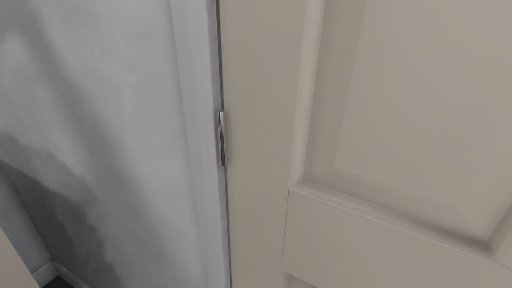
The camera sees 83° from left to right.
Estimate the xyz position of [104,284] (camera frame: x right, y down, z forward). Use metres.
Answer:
(-0.574, 0.532, 1.090)

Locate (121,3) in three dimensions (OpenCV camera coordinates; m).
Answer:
(-0.185, -0.193, 0.396)

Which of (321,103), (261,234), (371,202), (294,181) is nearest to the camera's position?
(321,103)

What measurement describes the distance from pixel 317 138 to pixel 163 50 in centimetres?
24.1

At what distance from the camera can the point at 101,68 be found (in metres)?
0.485

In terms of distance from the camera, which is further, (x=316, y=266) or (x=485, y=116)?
(x=316, y=266)

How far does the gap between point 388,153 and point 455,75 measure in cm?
9.8

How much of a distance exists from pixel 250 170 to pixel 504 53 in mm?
303

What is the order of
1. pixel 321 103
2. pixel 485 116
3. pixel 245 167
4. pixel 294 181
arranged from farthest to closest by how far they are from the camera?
pixel 245 167 → pixel 294 181 → pixel 321 103 → pixel 485 116

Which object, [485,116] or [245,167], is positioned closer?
[485,116]

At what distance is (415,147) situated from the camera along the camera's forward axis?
0.965 ft

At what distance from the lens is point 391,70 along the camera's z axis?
0.273 metres

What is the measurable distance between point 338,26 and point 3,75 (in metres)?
0.798

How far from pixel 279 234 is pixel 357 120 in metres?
0.234

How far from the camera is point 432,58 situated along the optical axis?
0.252m

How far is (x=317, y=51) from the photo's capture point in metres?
0.306

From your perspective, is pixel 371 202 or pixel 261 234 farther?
pixel 261 234

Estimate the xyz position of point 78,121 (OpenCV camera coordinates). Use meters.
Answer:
(-0.375, -0.048, 0.609)

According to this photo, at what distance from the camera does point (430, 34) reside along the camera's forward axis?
245mm

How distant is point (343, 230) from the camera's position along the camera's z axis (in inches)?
15.25

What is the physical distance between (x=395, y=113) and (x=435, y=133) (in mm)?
41

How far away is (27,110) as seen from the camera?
712 mm

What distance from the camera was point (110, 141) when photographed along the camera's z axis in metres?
0.581
